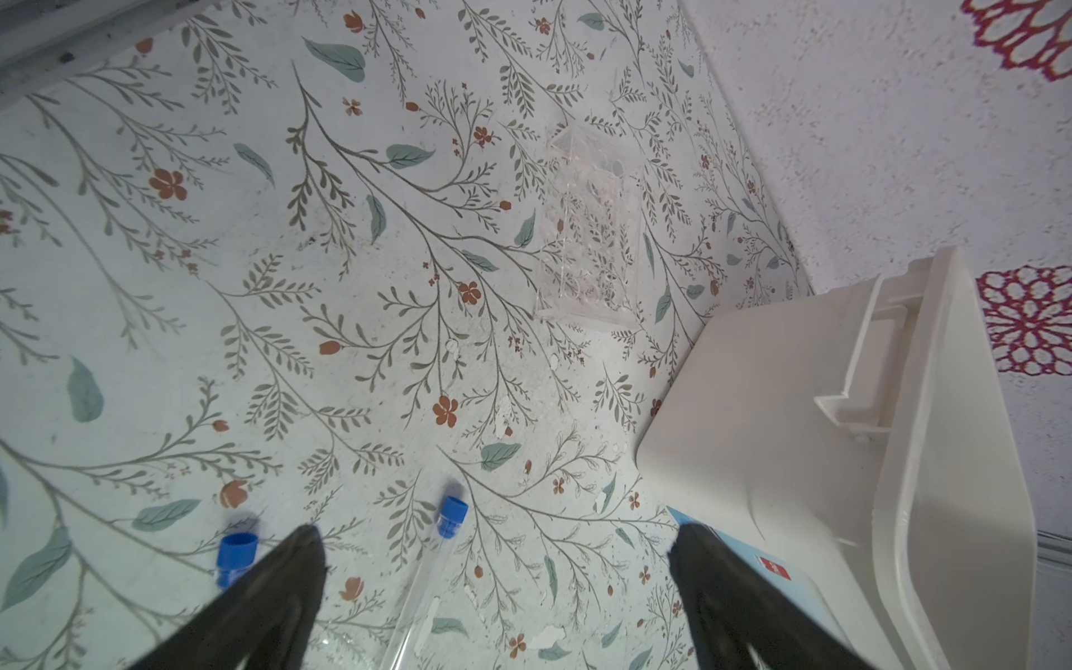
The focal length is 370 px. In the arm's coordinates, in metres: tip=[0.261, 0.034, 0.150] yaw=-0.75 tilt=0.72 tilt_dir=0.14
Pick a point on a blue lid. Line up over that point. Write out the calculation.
Blue lid: pixel (236, 554)
Going straight down, the gripper lands at: (379, 441)
Error right in the image ≈ -0.066 m
Error up in the image ≈ -0.041 m
Image right, in the arm's axes = (cos(yaw), sin(yaw)) = (cos(-0.75), sin(-0.75)) = (0.732, -0.682)
Image up, in the arm's axes = (-sin(yaw), cos(yaw)) = (0.682, 0.732)
Move = error right × image right + error up × image up = -0.066 × (0.732, -0.682) + (-0.041) × (0.682, 0.732) = (-0.076, 0.015) m
Target = tip + move = (0.261, 0.034) + (-0.076, 0.015) = (0.185, 0.049) m
Distance to move = √((-0.076)² + 0.015²) = 0.077 m
Lined up to begin with (within 0.02 m)? 0.077 ≥ 0.02, so no
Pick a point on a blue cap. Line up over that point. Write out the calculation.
Blue cap: pixel (452, 512)
Going straight down, the gripper lands at: (379, 441)
Error right in the image ≈ 0.042 m
Error up in the image ≈ -0.044 m
Image right, in the arm's axes = (cos(yaw), sin(yaw)) = (cos(-0.75), sin(-0.75)) = (0.732, -0.682)
Image up, in the arm's axes = (-sin(yaw), cos(yaw)) = (0.682, 0.732)
Move = error right × image right + error up × image up = 0.042 × (0.732, -0.682) + (-0.044) × (0.682, 0.732) = (0.001, -0.061) m
Target = tip + move = (0.261, 0.034) + (0.001, -0.061) = (0.262, -0.027) m
Distance to move = √(0.001² + (-0.061)²) = 0.061 m
Lined up to begin with (within 0.02 m)? 0.061 ≥ 0.02, so no
